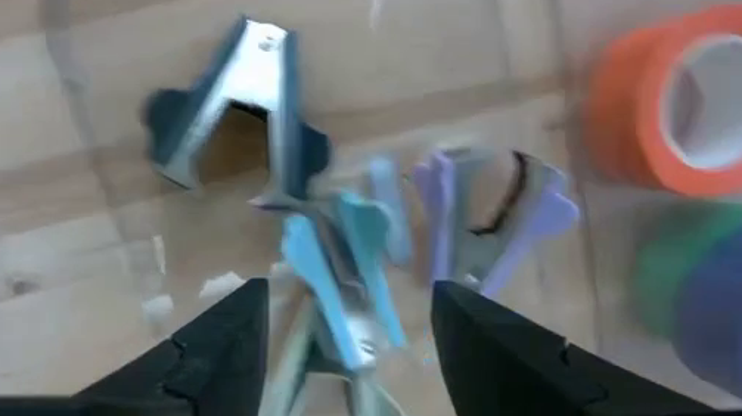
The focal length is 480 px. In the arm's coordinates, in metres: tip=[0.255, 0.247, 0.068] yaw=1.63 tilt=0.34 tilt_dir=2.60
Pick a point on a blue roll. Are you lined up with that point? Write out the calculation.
Blue roll: at (726, 298)
Going straight down, the gripper lands at: (328, 289)
Error right in the picture ≈ 0.128 m
Error up in the picture ≈ -0.007 m
Picture right, in the arm's axes = (cos(yaw), sin(yaw)) = (cos(1.63), sin(1.63)) = (-0.059, 0.998)
Picture up, in the arm's axes = (-sin(yaw), cos(yaw)) = (-0.998, -0.059)
Move = error right * picture right + error up * picture up = 0.128 * (-0.059, 0.998) + (-0.007) * (-0.998, -0.059) = (-0.001, 0.128) m
Target = tip + move = (0.255, 0.247) + (-0.001, 0.128) = (0.254, 0.375) m
Length of the move = sqrt((-0.001)^2 + 0.128^2) = 0.128 m
Lined up (within 0.02 m)? 0.128 >= 0.02, so no
